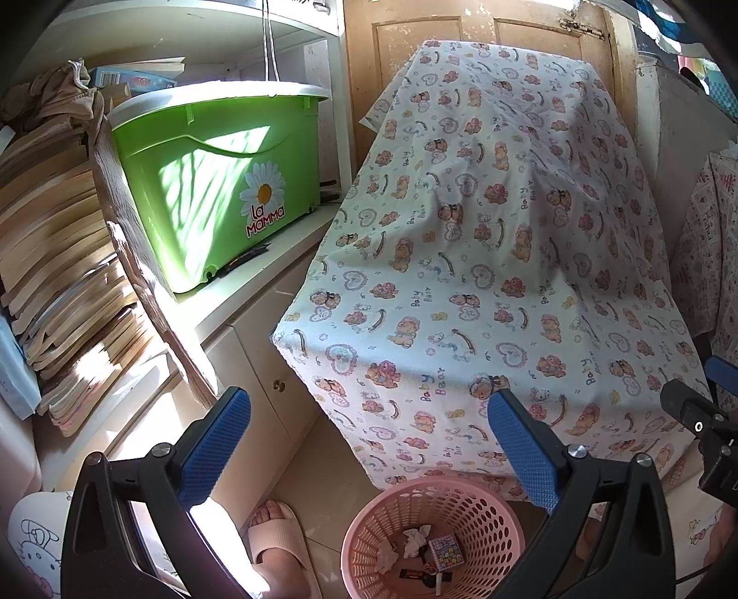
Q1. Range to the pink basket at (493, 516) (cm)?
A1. Around 30.5cm

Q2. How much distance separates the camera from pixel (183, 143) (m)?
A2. Around 0.246m

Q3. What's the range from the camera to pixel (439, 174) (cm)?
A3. Around 36.7cm

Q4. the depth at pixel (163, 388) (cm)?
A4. Around 25.9cm

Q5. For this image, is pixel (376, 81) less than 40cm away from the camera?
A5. No

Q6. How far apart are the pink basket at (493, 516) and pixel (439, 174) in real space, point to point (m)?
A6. Around 0.513m

